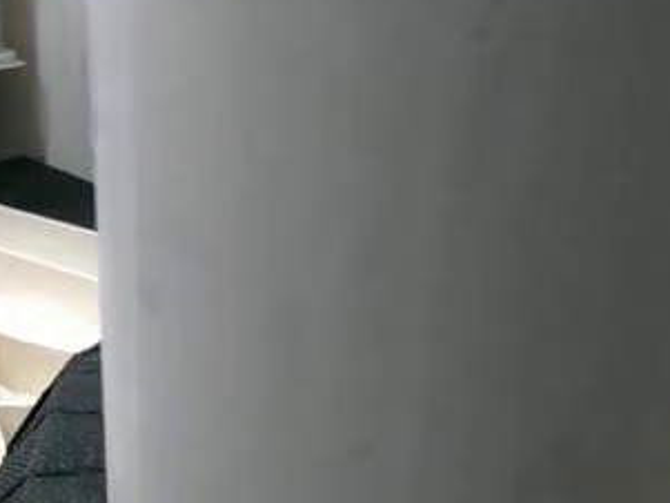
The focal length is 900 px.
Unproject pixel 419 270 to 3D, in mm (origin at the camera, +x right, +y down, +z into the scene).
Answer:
(5, 1, 55)

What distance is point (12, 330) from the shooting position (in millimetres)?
435

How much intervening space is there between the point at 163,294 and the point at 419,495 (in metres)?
0.02

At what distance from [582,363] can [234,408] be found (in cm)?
2.2

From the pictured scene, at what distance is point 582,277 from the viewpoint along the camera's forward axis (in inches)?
2.19

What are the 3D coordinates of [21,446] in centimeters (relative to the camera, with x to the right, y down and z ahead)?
(-2.6, 1.6, 7.3)

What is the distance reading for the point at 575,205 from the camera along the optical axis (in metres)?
0.05

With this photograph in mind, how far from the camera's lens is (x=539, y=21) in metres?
0.05

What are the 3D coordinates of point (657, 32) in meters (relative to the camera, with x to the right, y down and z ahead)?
(0.018, -0.012, 0.051)

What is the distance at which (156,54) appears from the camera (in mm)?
53

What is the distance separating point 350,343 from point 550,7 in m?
0.02

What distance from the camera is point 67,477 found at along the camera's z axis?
0.224ft

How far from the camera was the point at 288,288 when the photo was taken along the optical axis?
2.17 inches

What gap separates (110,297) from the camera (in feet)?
0.20

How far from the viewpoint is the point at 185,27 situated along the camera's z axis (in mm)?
52
